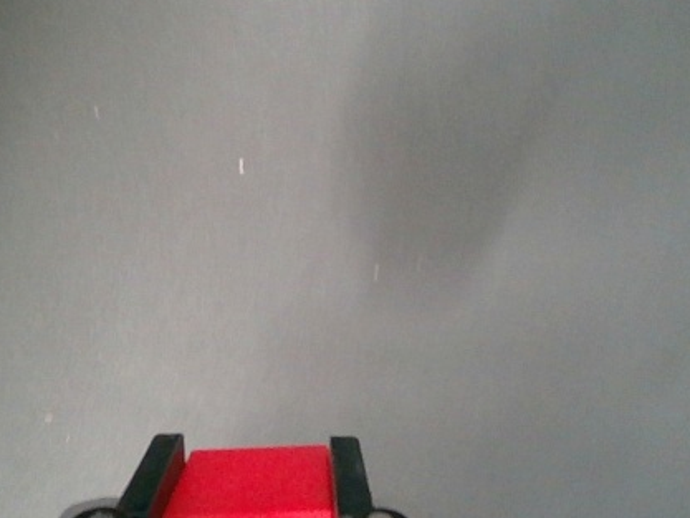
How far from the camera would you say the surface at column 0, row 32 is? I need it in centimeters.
24 cm.
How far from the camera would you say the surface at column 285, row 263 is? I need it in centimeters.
26 cm.
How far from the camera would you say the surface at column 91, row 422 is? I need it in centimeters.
28 cm.
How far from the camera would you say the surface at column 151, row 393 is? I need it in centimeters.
27 cm.
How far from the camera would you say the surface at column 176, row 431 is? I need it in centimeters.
28 cm.
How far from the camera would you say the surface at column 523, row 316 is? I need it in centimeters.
27 cm.
